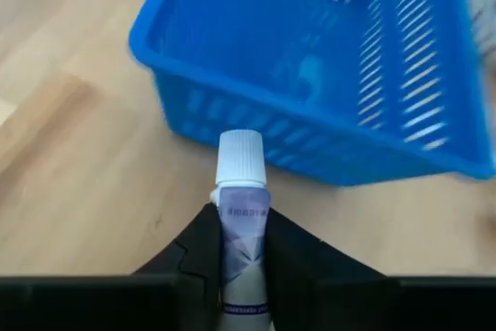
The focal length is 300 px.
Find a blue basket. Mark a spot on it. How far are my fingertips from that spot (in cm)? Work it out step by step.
Where the fingertips would meet: pixel (239, 220), depth ≈ 11.0 cm
Blue basket: pixel (341, 74), depth ≈ 16.9 cm
Forward = object depth − fingertip depth = 16.9 − 11.0 = 5.9 cm
Right of the fingertips ≈ 6.4 cm
Down from the fingertips ≈ -7.2 cm
Straight-line distance = √(forward² + right² + down²) = √(5.9² + 6.4² + (-7.2)²) = 11.3 cm
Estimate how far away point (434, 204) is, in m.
0.153
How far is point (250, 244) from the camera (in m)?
0.086
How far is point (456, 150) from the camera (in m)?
0.096
